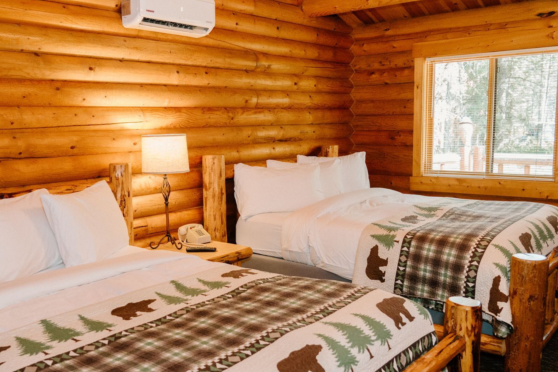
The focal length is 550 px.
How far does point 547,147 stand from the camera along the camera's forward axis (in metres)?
4.96

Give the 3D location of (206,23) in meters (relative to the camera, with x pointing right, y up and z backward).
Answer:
(-0.52, 1.16, -3.93)

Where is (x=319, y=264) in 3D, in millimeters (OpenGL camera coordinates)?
(279, -539, -3766)

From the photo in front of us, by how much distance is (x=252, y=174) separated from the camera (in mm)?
4349

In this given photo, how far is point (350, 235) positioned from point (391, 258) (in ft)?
1.17

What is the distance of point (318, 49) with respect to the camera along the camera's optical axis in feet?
18.1

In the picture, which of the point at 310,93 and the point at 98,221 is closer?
the point at 98,221

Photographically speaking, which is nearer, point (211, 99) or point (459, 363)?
point (459, 363)

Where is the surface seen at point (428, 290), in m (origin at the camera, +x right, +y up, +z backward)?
(0.87, -0.61, -3.22)

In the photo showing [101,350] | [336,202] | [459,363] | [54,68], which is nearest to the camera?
[101,350]

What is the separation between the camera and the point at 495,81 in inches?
204

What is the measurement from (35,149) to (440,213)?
109 inches

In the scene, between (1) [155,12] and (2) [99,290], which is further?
(1) [155,12]

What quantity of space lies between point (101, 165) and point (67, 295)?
1.41 m

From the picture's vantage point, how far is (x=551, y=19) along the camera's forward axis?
4.82 meters

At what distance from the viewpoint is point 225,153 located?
4.53m

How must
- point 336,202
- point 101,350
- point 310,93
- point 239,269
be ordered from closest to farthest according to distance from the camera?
point 101,350, point 239,269, point 336,202, point 310,93

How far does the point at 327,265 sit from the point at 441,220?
0.83 meters

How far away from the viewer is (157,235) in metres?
3.97

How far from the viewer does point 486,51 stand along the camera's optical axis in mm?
5135

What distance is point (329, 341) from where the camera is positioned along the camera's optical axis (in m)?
1.81

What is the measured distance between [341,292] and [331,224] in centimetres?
150

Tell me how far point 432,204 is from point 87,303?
2989 millimetres
